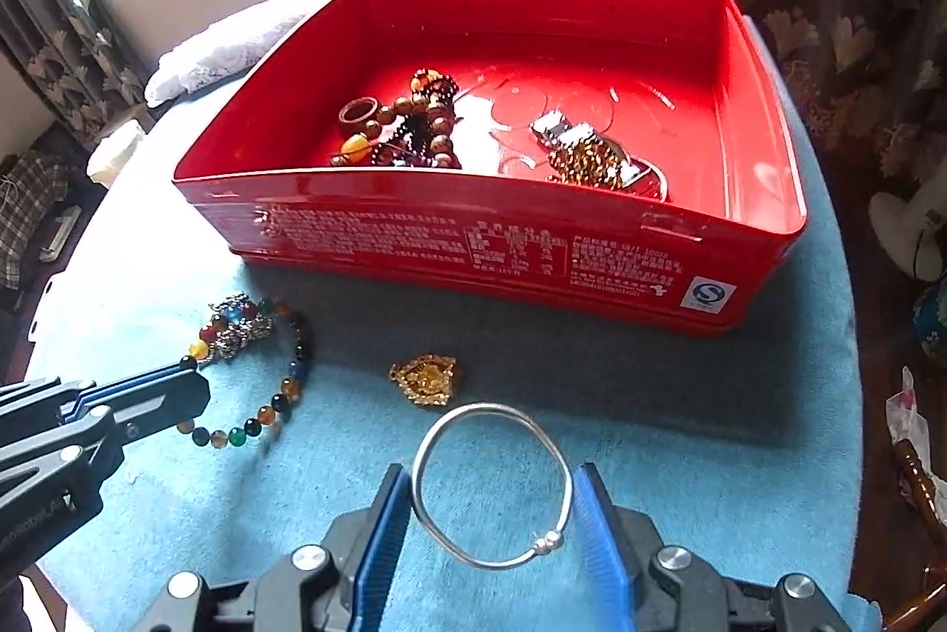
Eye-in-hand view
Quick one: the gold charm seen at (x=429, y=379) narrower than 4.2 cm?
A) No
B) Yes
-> B)
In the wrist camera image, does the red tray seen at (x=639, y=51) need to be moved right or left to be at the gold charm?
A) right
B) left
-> B)
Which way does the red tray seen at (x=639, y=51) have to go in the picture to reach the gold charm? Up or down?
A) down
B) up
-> A)
